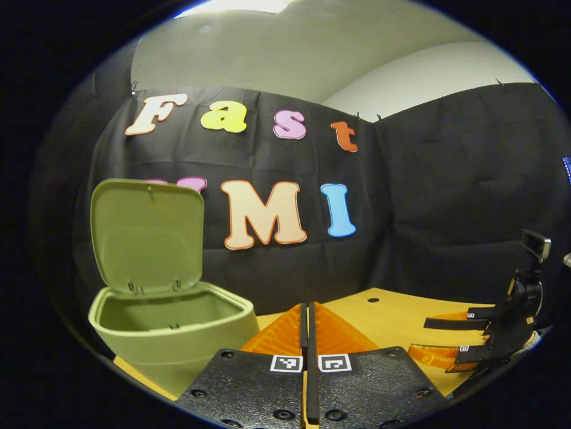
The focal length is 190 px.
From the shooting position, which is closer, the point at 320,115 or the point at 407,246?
the point at 407,246

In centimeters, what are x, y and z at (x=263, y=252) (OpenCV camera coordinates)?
(-8.6, 16.5, 72.0)

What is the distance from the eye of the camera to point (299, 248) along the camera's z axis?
2.548ft

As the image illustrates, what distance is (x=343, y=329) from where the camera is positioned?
0.309 feet

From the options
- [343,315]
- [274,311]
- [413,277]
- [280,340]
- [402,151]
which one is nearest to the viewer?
[280,340]

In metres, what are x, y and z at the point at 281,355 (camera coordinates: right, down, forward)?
(-0.005, 0.079, 0.070)

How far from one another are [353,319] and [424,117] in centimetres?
143.6

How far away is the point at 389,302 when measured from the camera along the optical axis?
638 mm

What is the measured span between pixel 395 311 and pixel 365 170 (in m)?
0.867

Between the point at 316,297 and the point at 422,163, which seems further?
the point at 422,163

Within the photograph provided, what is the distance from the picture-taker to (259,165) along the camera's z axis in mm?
783

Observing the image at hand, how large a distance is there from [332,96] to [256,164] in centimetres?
182.1

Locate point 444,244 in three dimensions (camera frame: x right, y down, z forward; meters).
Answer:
(0.791, 0.169, 0.704)

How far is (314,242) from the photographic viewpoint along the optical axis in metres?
0.807

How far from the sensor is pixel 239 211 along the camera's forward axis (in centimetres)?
71.2

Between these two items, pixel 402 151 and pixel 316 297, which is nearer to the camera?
pixel 316 297

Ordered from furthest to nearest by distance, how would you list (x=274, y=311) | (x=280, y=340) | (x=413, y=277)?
1. (x=413, y=277)
2. (x=274, y=311)
3. (x=280, y=340)

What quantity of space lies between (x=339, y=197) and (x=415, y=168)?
542 mm

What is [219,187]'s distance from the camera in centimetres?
69.9

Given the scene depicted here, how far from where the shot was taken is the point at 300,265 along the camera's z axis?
76.5cm

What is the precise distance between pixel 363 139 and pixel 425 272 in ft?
3.305

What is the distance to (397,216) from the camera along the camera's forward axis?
0.960 metres

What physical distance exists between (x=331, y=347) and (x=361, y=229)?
918mm
